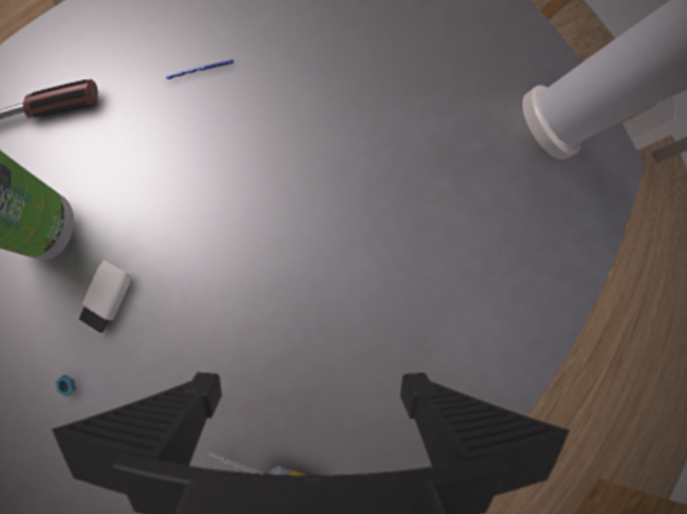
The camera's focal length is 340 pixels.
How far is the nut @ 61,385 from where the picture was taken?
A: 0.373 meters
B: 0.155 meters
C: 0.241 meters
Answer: B
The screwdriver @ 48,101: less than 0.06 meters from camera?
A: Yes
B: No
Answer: B
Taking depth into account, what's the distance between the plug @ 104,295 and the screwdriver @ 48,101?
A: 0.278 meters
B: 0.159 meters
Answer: B
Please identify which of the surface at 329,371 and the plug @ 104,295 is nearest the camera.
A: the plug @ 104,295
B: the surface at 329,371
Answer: A
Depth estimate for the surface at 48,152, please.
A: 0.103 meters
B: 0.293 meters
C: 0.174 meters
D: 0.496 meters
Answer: C
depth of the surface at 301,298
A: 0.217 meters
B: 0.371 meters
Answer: A
